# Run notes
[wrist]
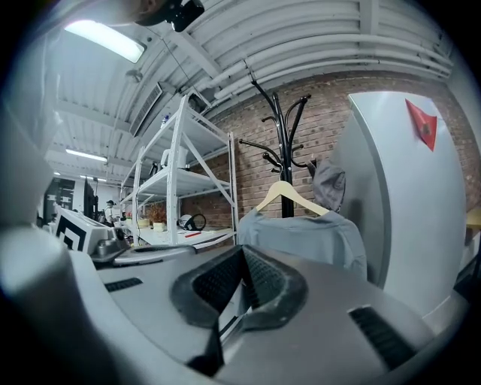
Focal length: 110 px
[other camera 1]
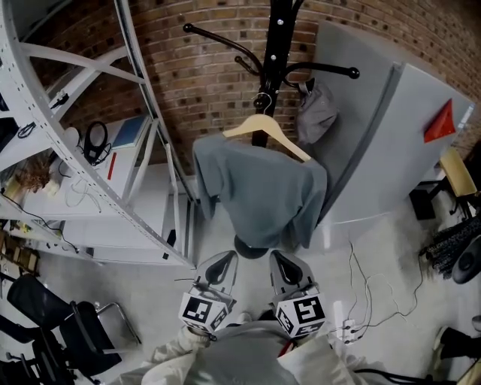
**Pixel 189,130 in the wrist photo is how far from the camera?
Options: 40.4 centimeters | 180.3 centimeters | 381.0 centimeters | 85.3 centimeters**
85.3 centimeters

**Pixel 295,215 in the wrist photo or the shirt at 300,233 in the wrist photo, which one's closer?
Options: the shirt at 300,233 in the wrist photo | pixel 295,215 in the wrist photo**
the shirt at 300,233 in the wrist photo

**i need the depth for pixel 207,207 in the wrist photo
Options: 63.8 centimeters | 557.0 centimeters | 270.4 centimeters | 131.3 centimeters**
131.3 centimeters

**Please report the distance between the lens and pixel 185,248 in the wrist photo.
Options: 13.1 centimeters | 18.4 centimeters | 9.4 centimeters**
13.1 centimeters

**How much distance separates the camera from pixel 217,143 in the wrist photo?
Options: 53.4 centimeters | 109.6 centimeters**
109.6 centimeters

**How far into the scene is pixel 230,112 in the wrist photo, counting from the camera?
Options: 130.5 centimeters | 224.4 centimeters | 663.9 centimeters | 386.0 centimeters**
130.5 centimeters

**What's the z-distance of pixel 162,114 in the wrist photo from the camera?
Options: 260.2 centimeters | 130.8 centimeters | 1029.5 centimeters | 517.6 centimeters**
130.8 centimeters

